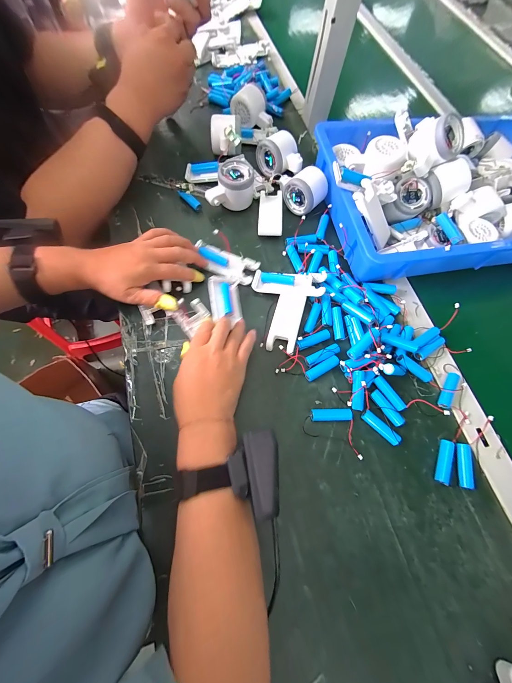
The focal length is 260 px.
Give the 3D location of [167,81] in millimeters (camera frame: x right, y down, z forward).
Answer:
(-135, -396, 398)

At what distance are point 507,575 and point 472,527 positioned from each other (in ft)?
0.164

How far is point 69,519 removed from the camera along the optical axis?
212 millimetres

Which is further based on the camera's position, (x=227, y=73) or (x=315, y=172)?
(x=227, y=73)

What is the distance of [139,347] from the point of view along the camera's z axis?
353 mm

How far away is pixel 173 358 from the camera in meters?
0.353

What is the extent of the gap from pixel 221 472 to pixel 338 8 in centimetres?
63.6

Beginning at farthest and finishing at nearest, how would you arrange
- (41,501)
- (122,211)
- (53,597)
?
(122,211) → (41,501) → (53,597)

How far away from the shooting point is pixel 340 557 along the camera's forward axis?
286 mm

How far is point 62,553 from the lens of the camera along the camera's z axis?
7.91 inches

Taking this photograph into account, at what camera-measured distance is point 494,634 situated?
0.265 m

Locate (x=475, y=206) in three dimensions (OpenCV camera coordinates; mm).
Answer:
(340, -209, 405)

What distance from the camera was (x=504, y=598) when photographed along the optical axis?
27.6 cm

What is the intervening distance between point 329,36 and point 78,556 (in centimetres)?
72.9

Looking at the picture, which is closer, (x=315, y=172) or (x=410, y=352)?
(x=410, y=352)

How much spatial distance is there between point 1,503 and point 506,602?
1.578 feet

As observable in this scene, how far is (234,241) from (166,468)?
1.128 ft

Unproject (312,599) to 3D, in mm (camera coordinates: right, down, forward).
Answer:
(58, 266, 268)

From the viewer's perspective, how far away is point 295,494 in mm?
305

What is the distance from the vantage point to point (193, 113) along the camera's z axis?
1.809ft

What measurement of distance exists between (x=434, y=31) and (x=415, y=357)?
1.312 m

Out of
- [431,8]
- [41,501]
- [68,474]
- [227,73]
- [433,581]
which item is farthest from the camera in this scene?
[431,8]

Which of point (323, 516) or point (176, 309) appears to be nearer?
point (323, 516)
